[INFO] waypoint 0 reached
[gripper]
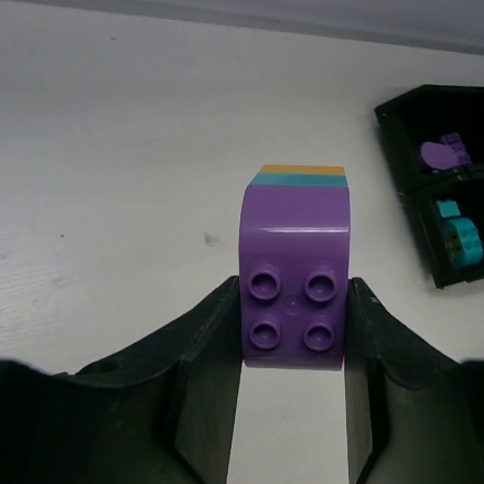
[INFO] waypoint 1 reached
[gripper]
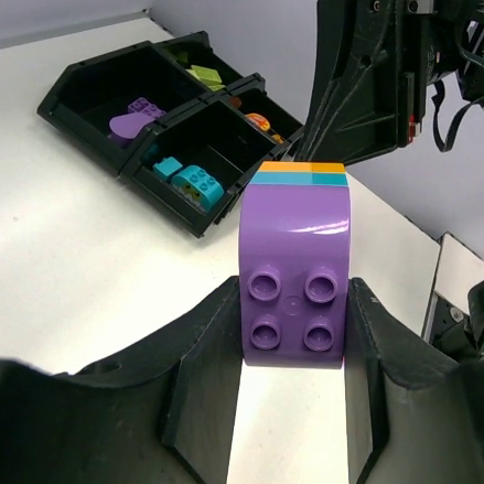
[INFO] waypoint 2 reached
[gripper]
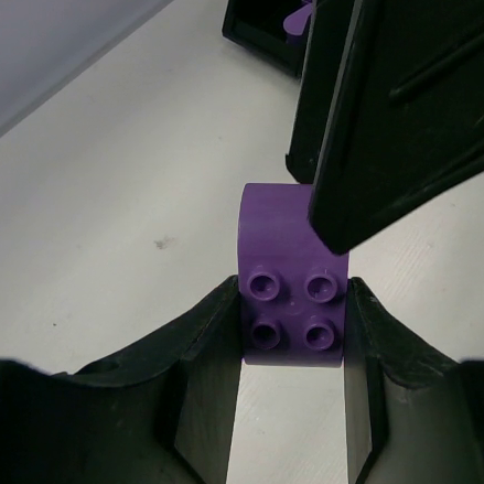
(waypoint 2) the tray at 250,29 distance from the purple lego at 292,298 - 48 cm
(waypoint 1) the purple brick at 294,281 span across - 3 cm
